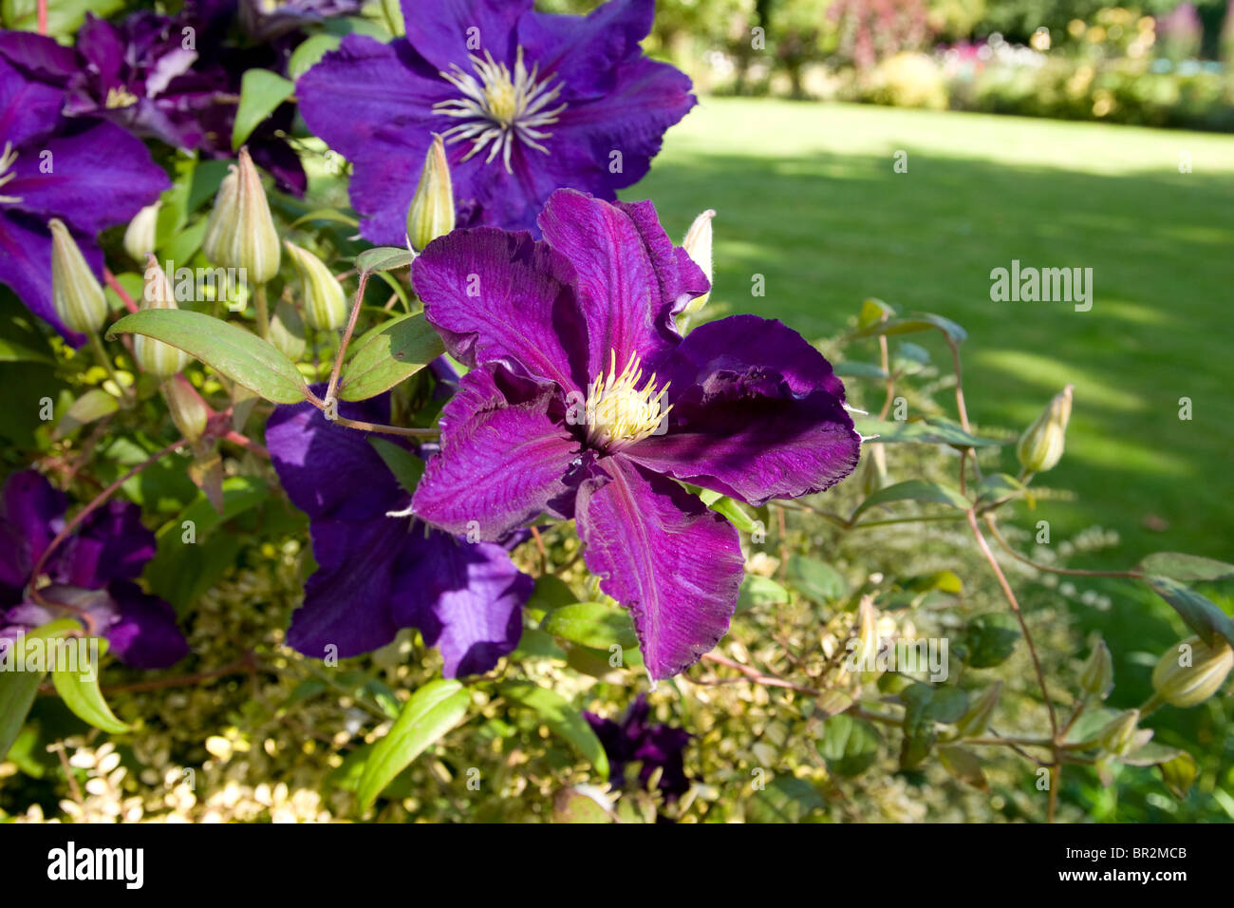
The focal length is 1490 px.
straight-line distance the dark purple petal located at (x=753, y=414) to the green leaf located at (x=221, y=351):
15.1 cm
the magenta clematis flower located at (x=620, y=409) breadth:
12.8 cm
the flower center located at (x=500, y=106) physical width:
4.7 cm
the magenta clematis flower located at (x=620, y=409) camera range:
43.1 cm
